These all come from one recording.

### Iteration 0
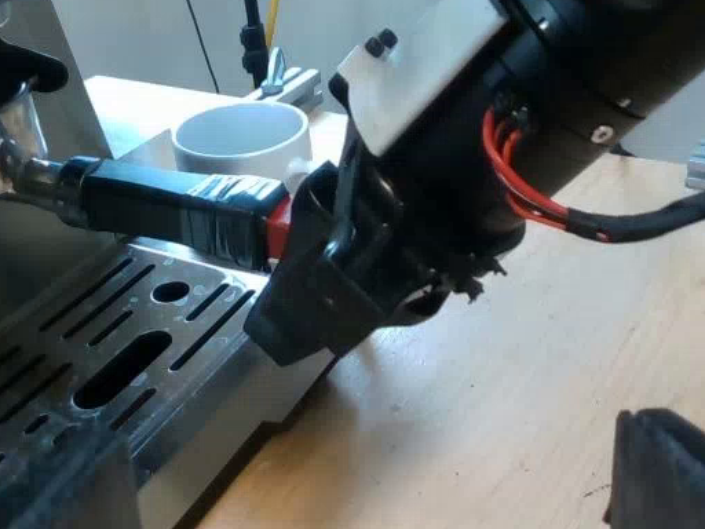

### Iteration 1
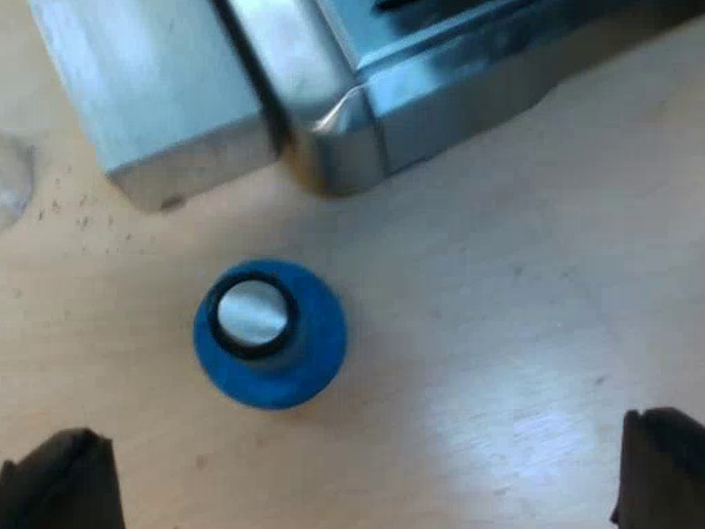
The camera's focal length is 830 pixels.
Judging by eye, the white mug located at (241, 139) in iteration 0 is 53.0 cm from the camera.
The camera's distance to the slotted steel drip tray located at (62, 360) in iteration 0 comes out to 38.0 cm.
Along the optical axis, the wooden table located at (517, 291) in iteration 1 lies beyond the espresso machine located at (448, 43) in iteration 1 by 3.8 cm.
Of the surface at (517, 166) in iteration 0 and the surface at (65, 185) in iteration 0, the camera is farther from the surface at (65, 185) in iteration 0.
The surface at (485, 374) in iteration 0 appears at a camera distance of 43.5 cm.
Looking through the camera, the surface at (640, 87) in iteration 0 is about 21.1 cm away.
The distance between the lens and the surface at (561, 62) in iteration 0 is 21.0 cm.
